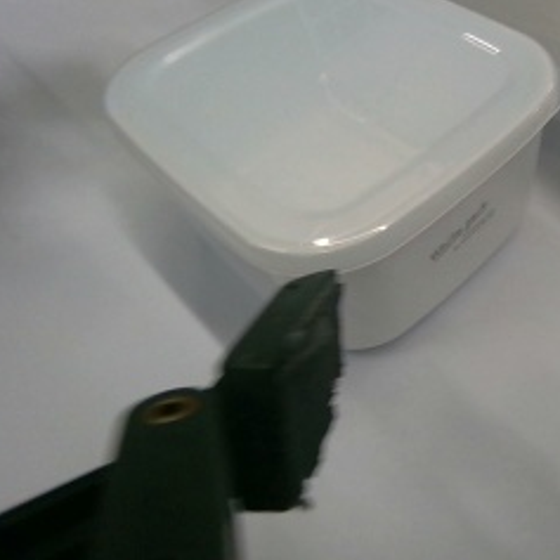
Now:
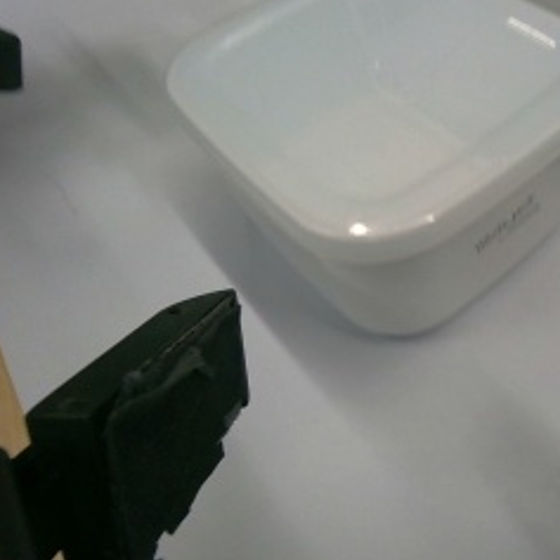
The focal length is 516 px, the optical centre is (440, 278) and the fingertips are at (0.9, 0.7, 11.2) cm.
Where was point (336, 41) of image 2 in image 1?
[285, 54]
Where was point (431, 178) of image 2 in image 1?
[382, 187]
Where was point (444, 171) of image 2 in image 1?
[395, 180]
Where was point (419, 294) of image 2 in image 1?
[377, 306]
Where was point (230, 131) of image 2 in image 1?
[172, 148]
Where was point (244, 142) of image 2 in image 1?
[187, 160]
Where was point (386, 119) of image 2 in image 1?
[340, 129]
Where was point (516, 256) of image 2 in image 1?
[474, 262]
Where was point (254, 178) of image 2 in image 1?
[198, 196]
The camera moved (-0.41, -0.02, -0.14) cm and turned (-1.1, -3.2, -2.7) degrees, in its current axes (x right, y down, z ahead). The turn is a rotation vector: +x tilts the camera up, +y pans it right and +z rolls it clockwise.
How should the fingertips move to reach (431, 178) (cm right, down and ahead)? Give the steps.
Same point in image 1: (382, 187)
Lens distortion: small
With the camera's turn undone = (382, 187) rotated by (1.1, 3.2, 2.7) degrees = (415, 175)
Disparity in x = 415 - 431 = -16 px
Pixels from centre = 415 - 440 = -25 px
Depth = (focal length × move right - pixels from centre × move ahead) / disparity = (516 × (-0.41) - (-25) × (-0.14)) / (-16) = (-211.56 - 3.5) / (-16) = -215.06 / (-16) = 13.4 cm
Right of the camera = (x - centre x) × depth / focal length = (431 - 440) × 13.4 / 516 = -0.2 cm
Down from the camera = (y - centre y) × depth / focal length = (178 - 278) × 13.4 / 516 = -2.6 cm
Offset = (right, down, depth) - fingertips = (-0.2, -2.6, 13.4) - (0.9, 0.7, 11.2) = (-1.1, -3.3, 2.2) cm
Is that point where the fingertips would close? no
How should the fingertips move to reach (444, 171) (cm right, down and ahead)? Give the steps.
Same point in image 1: (395, 180)
Lens distortion: small
With the camera's turn undone = (395, 180) rotated by (1.1, 3.2, 2.7) degrees = (429, 169)
Disparity in x = 429 - 444 = -15 px
Pixels from centre = 429 - 440 = -11 px
Depth = (focal length × move right - pixels from centre × move ahead) / disparity = (516 × (-0.41) - (-11) × (-0.14)) / (-15) = (-211.56 - 1.54) / (-15) = -213.1 / (-15) = 14.2 cm
Right of the camera = (x - centre x) × depth / focal length = (444 - 440) × 14.2 / 516 = 0.1 cm
Down from the camera = (y - centre y) × depth / focal length = (171 - 278) × 14.2 / 516 = -2.9 cm
Offset = (right, down, depth) - fingertips = (0.1, -2.9, 14.2) - (0.9, 0.7, 11.2) = (-0.8, -3.6, 3.0) cm
Is that point where the fingertips would close? no
